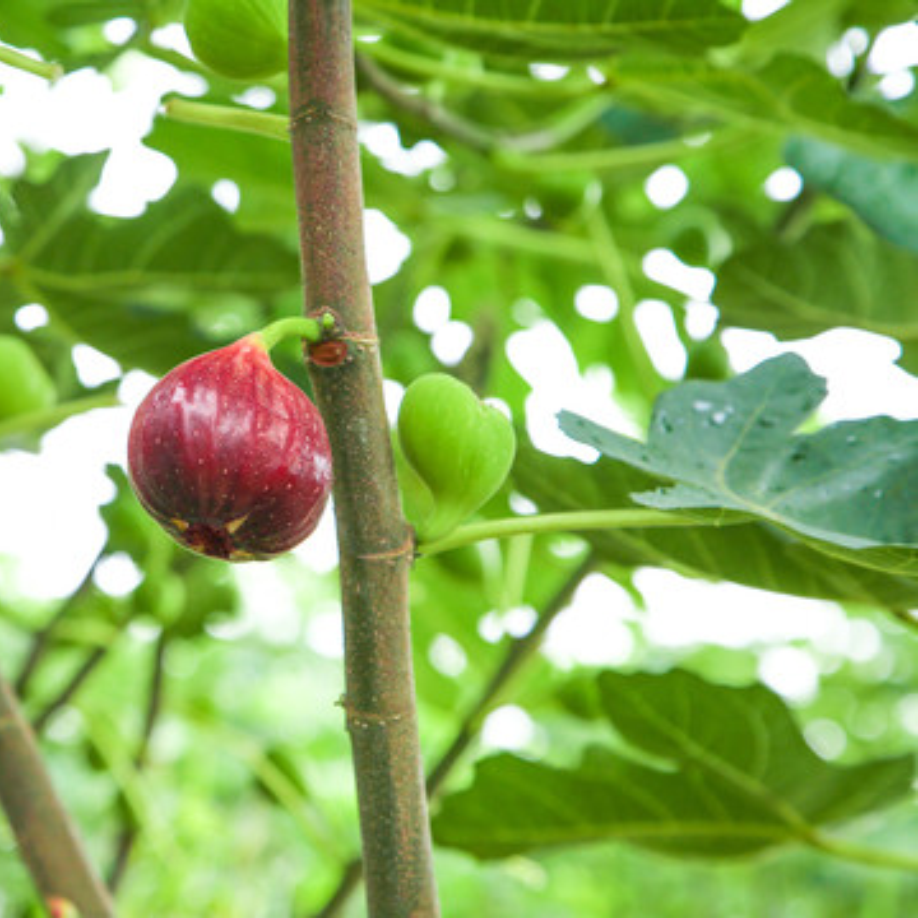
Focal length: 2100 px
Is the ripe purple fig near column 230, row 455's width under 1 inch? True or false? -> False.
Is the small green fig near column 452, row 450's width under 2.1 inches? True or false? -> True.
How far away from the viewer does the ripe purple fig near column 230, row 455 sit (inches)? -> The ripe purple fig near column 230, row 455 sits about 18.5 inches away.
What is the distance between the small green fig near column 452, row 450 and the ripe purple fig near column 230, row 455, measured point to point (inches)? -> My estimate is 2.3 inches.
If I'm looking through this camera, how far away is the small green fig near column 452, row 450 (inches)? -> The small green fig near column 452, row 450 sits about 19.5 inches away.
